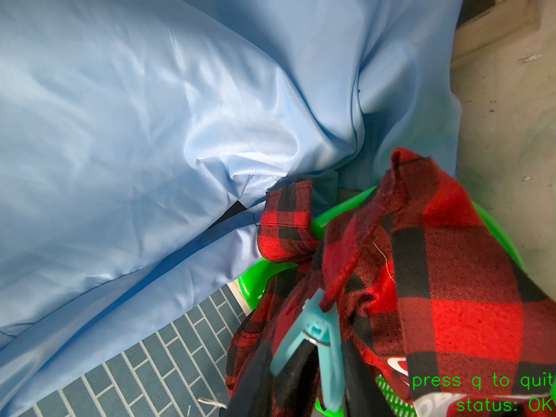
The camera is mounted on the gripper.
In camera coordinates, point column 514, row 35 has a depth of 11.8 cm.
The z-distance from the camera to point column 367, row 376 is 6.9 cm.
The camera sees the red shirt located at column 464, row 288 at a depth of 10.1 cm.
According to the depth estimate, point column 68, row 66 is 17.4 cm from the camera.
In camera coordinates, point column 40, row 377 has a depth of 18.7 cm.
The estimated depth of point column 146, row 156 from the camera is 23.5 cm.
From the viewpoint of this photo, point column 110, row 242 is 22.1 cm away.
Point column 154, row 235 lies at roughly 23.8 cm from the camera.
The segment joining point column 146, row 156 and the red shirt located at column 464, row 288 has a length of 26.1 cm.
